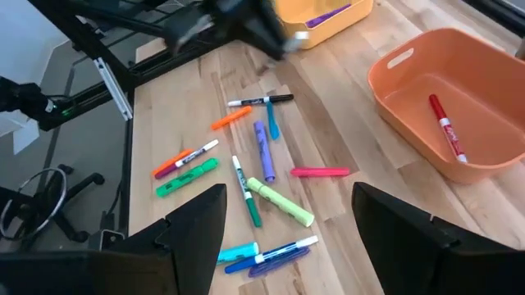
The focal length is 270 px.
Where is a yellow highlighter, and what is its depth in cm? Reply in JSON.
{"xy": [303, 216], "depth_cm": 36.6}
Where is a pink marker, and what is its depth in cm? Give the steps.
Location: (301, 172)
Opposite edges: (290, 172), (349, 172)
Size in pixels = 349 - 290 = 59 px
Physical size ≈ 8.7 cm
Distance from the camera = focal length × physical size / size in pixels = 270 × 8.7 / 59 = 39.8 cm
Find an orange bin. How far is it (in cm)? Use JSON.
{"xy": [445, 65], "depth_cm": 40.1}
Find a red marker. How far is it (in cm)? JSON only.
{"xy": [435, 102], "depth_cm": 39.7}
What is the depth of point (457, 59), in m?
0.38
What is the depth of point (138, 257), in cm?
4.7
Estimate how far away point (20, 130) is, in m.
2.60
